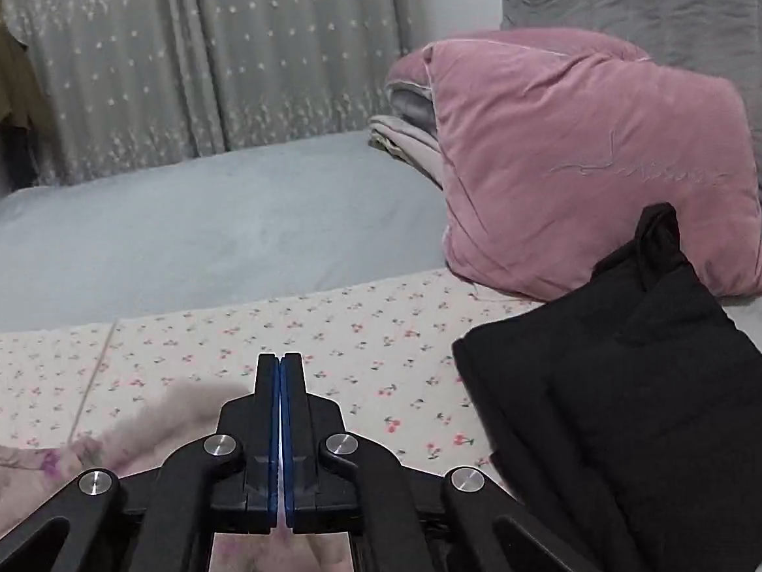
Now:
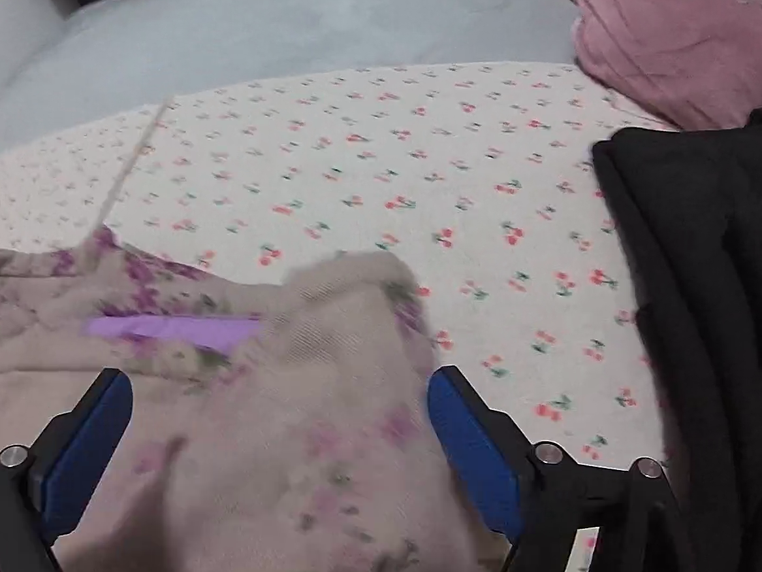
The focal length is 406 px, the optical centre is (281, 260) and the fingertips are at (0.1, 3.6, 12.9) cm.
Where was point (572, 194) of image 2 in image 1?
[438, 385]
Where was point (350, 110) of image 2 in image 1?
[266, 339]
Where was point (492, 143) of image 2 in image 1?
[376, 357]
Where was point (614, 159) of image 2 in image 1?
[466, 355]
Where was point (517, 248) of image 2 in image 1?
[396, 434]
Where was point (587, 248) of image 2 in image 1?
[450, 421]
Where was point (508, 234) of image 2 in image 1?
[388, 425]
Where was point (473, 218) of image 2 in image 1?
[362, 419]
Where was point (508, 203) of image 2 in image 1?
[388, 403]
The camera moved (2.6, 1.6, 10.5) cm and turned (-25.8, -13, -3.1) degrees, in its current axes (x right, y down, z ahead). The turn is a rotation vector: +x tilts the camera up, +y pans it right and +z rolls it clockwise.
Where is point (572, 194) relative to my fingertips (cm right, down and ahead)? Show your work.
Same point in image 1: (438, 385)
Lens distortion: too large to triangulate
Estimated depth ≈ 21.4 cm
Right of the camera ≈ 19.2 cm
Down from the camera ≈ -4.3 cm
Offset = (right, down, depth) - fingertips = (19.2, -4.3, 21.4) - (0.1, 3.6, 12.9) = (19.1, -7.9, 8.5) cm
Is that point where the fingertips would close? no
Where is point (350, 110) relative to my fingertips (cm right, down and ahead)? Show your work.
Same point in image 1: (266, 339)
Lens distortion: too large to triangulate
Estimated depth ≈ 32.3 cm
Right of the camera ≈ 5.9 cm
Down from the camera ≈ -12.7 cm
Offset = (right, down, depth) - fingertips = (5.9, -12.7, 32.3) - (0.1, 3.6, 12.9) = (5.8, -16.3, 19.4) cm
Is that point where the fingertips would close? no
